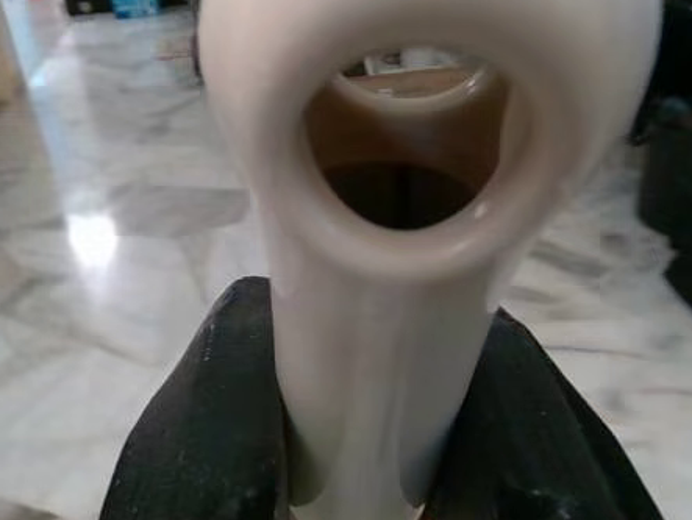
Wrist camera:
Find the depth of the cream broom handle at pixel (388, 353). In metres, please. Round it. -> approx. 0.06 m
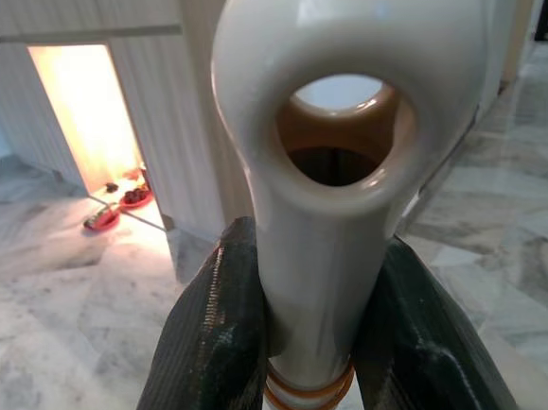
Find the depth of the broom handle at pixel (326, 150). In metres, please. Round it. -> approx. 0.06 m
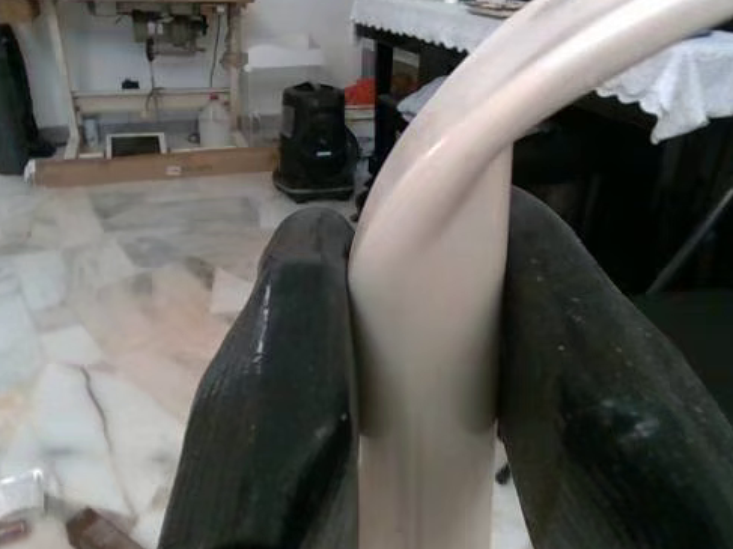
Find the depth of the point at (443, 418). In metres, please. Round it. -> approx. 0.08 m
